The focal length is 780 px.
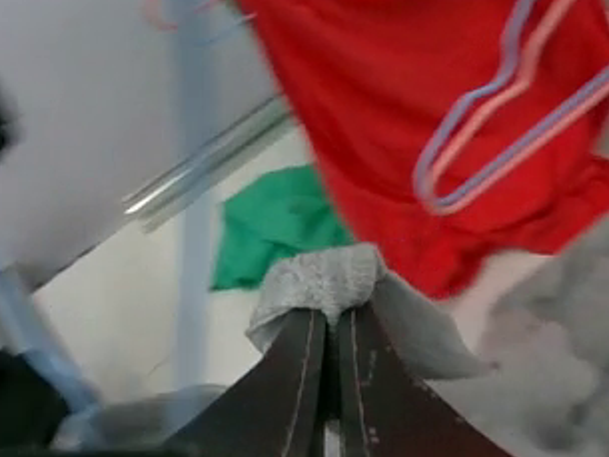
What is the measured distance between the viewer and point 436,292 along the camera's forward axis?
0.66 metres

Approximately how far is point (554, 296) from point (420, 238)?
0.394 ft

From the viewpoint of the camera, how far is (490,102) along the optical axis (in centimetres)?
67.8

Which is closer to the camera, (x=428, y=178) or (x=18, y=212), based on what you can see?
(x=428, y=178)

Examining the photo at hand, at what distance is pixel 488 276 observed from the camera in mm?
696

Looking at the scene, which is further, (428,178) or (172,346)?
(172,346)

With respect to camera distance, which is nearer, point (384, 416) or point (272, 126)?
point (384, 416)

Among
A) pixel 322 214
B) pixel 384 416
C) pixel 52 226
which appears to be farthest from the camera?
pixel 52 226

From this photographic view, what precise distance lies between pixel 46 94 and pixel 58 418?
365mm

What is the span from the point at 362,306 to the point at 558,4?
0.59 metres

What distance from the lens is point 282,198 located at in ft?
2.54

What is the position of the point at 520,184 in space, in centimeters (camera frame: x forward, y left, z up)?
(69.0, -19.4, 3.9)

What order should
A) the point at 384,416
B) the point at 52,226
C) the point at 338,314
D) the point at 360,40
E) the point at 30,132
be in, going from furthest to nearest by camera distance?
1. the point at 52,226
2. the point at 30,132
3. the point at 360,40
4. the point at 338,314
5. the point at 384,416

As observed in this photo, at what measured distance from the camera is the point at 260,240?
0.79m

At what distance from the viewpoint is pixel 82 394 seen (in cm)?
73.4

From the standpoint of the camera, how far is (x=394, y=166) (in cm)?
65.7

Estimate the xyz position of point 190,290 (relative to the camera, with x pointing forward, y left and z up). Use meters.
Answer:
(0.812, 0.117, -0.064)

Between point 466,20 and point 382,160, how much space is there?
137 millimetres

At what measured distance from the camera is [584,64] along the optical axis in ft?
2.24

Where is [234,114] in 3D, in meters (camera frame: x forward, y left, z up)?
(0.978, 0.086, 0.142)

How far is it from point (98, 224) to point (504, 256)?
1.666ft

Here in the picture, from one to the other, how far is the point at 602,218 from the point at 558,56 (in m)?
0.15

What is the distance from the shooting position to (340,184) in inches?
25.11
